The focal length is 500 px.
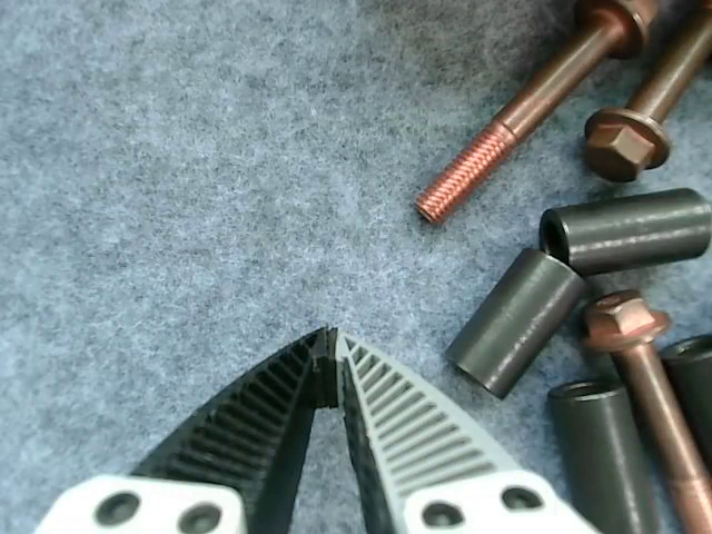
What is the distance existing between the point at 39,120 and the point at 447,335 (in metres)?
0.115

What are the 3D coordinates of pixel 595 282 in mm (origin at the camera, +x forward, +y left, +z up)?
(122, -60, -5)

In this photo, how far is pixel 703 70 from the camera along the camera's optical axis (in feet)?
0.403

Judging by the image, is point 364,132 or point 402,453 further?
point 364,132

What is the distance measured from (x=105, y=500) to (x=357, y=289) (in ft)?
0.228

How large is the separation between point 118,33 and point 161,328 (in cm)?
7.5

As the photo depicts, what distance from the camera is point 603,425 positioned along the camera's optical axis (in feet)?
0.356

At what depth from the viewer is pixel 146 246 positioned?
0.126 meters

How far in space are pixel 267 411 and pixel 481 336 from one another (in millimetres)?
49

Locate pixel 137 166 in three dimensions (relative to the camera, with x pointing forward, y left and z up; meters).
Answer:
(0.126, 0.052, 0.024)

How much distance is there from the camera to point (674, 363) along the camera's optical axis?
4.42 inches

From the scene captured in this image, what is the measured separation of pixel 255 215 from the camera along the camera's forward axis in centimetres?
12.5

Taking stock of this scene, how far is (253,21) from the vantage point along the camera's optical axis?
12.6 centimetres

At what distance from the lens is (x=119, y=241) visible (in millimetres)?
126

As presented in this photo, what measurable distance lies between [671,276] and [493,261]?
0.139 feet

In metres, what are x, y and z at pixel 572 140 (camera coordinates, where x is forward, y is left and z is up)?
(0.123, -0.055, 0.029)

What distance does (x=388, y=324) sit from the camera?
0.123 m

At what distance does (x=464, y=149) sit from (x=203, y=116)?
0.065 meters

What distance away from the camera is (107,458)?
12.4cm

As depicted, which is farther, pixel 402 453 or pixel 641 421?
pixel 641 421

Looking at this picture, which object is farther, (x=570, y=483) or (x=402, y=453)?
(x=570, y=483)
